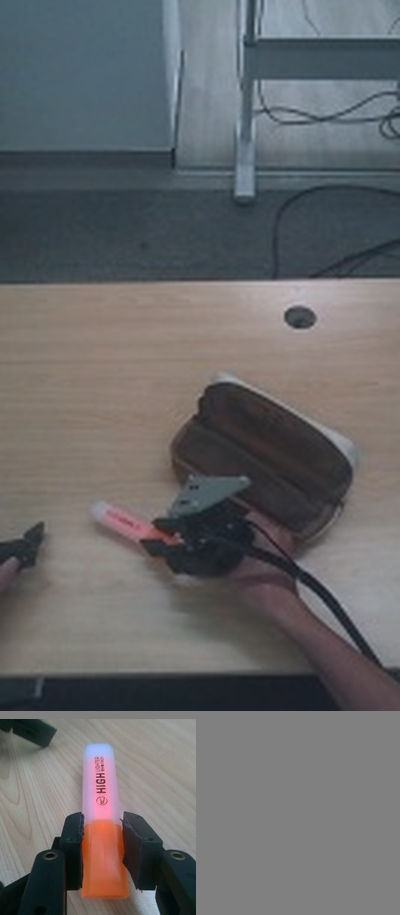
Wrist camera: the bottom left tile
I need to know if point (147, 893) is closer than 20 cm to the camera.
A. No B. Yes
B

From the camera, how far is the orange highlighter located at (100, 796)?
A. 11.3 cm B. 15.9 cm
A

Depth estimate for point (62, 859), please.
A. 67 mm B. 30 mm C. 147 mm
A

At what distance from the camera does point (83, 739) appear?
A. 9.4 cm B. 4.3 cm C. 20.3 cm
C

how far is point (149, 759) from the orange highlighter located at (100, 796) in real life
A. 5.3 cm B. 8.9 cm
B

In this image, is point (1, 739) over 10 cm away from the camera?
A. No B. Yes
B

